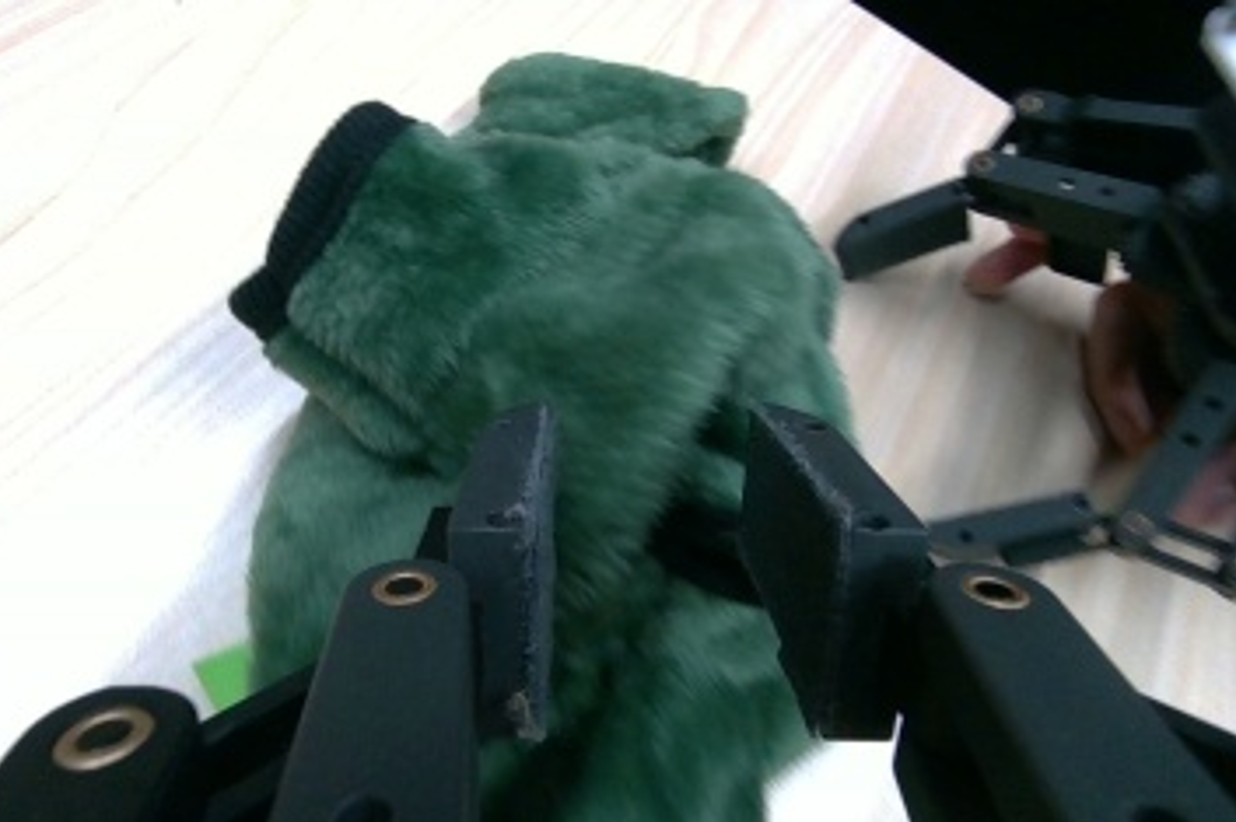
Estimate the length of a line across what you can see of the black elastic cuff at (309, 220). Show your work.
Physical size ≈ 5.3 cm
Edges: (244, 324), (382, 105)
Size in the image = √((382 - 244)² + (324 - 105)²) = 259 px
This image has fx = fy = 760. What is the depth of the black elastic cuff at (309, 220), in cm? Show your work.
Depth = focal length · physical size / size in the image = 760 · 5.3 / 259 = 15.6 cm
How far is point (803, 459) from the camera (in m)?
0.089
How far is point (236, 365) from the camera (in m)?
0.184
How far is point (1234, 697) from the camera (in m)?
0.220
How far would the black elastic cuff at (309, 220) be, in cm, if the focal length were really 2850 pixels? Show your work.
Depth = focal length · physical size / size in the image = 2850 · 5.3 / 259 = 58.3 cm
